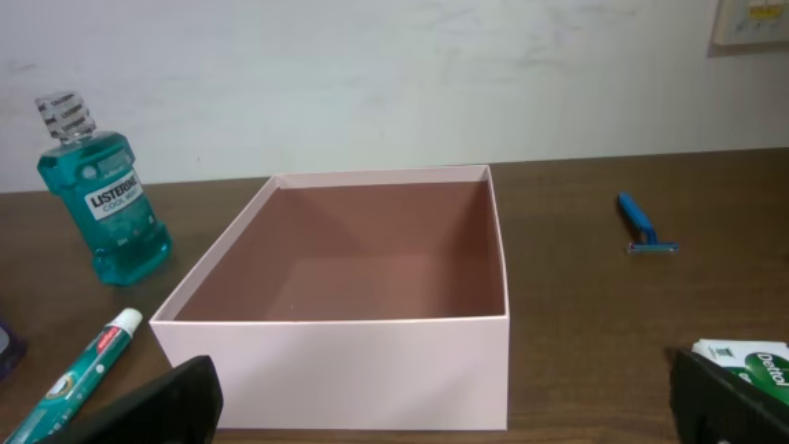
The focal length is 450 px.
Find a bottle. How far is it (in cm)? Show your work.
Location: (87, 171)
Edge pixels: (49, 95), (148, 273)
Apparent size = sqrt((148 - 49)^2 + (273 - 95)^2) = 204 px
Physical size: about 17.8 cm
Depth = focal length * physical size / apparent size = 450 * 17.8 / 204 = 39.3 cm
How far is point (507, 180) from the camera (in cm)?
57.3
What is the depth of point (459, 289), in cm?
38.8
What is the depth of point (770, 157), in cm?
58.0
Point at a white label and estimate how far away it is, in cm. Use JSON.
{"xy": [114, 197], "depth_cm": 40.1}
